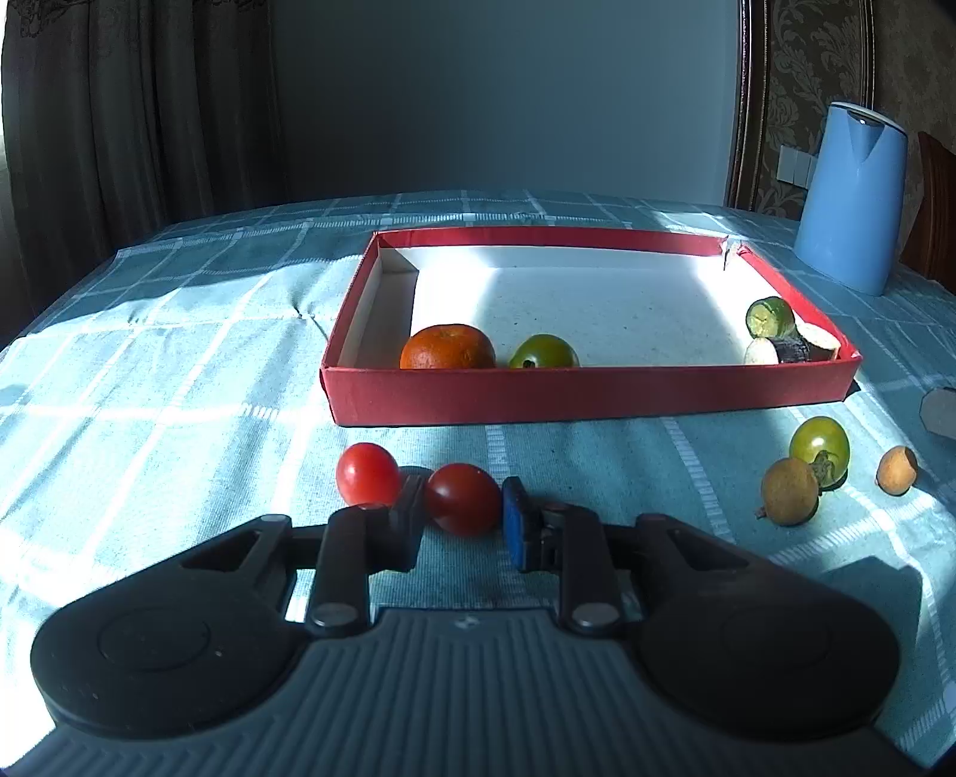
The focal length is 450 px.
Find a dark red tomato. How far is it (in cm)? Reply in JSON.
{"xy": [463, 497], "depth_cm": 14.1}
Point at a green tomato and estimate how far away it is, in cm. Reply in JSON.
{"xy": [542, 349], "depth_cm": 20.2}
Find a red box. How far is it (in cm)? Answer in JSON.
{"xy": [582, 281], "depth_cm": 33.4}
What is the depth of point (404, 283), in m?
0.33
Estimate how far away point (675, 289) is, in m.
0.33
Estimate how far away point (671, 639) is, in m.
0.05
